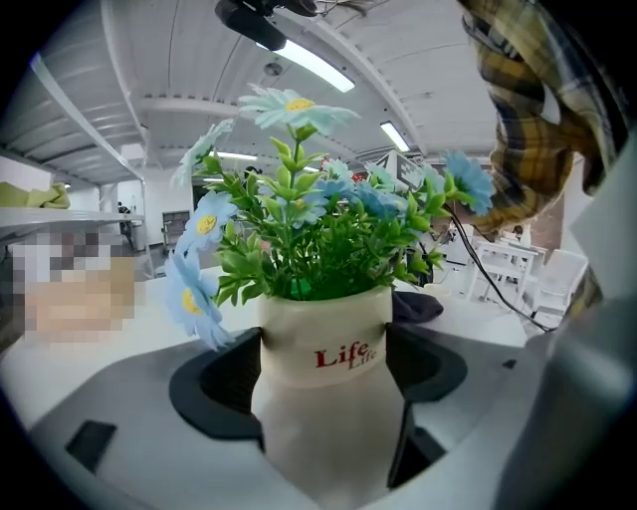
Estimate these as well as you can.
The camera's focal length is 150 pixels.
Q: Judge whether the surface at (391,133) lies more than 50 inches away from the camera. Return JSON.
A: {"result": true}
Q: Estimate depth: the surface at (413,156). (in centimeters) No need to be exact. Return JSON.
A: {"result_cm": 321}
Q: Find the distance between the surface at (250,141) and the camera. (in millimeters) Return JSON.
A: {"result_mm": 3095}
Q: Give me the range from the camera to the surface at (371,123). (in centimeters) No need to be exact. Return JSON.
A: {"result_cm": 240}
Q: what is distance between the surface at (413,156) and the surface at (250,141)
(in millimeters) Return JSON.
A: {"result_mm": 4235}
